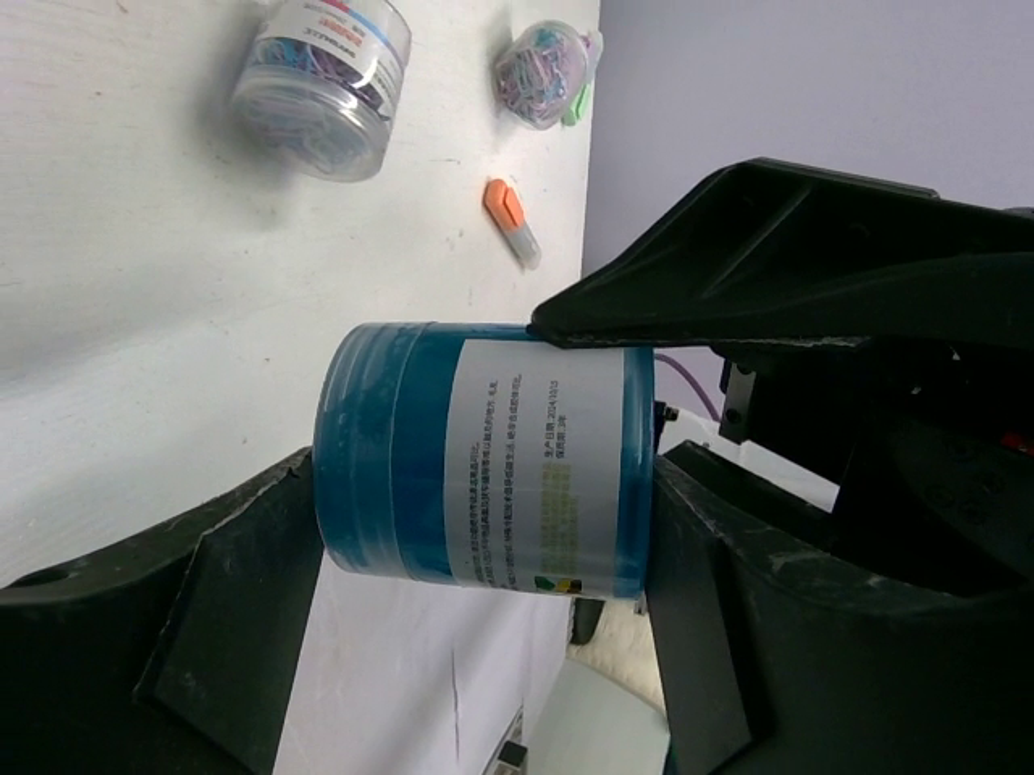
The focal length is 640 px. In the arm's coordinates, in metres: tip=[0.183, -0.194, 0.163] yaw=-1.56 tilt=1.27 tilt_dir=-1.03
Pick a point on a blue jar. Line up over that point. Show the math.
Blue jar: pixel (482, 452)
Going straight down, the gripper lands at: (45, 388)
Offset right in the picture ≈ -0.020 m, ignoring height (the point only appears right of the landing spot because of the viewpoint)
Offset up in the picture ≈ 0.014 m, ignoring height (the point only appears below the landing spot because of the viewpoint)
Picture right, in the arm's axes = (cos(yaw), sin(yaw)) = (cos(-1.56), sin(-1.56)) = (0.011, -1.000)
Picture up, in the arm's axes = (-sin(yaw), cos(yaw)) = (1.000, 0.011)
Move = offset right × picture right + offset up × picture up = -0.020 × (0.011, -1.000) + 0.014 × (1.000, 0.011) = (0.014, 0.020) m
Goal = tip + move = (0.183, -0.194) + (0.014, 0.020) = (0.197, -0.174) m
Length of the move = √(0.014² + 0.020²) = 0.024 m
Already lined up (within 0.02 m)? 0.024 ≥ 0.02, so no
